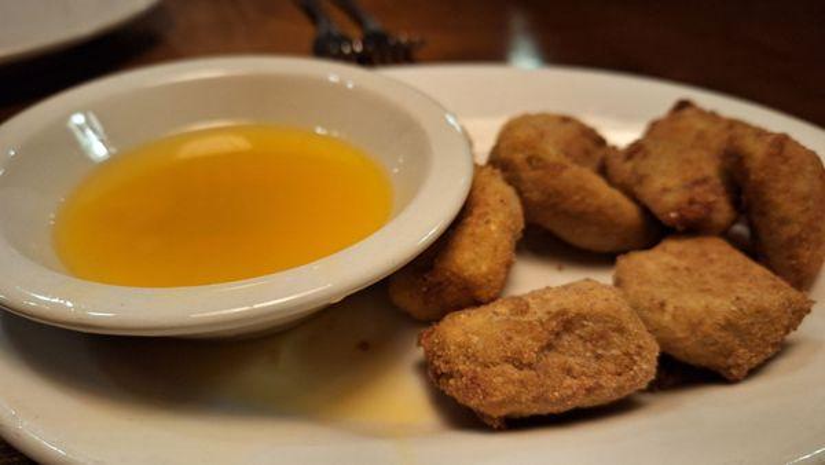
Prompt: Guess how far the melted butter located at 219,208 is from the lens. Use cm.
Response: ~26.1 centimeters

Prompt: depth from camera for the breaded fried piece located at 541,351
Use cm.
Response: ~21.7 centimeters

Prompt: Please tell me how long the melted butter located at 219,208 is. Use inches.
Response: ~3.2 inches

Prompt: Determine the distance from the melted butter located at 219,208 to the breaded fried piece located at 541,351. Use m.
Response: ~0.090 meters

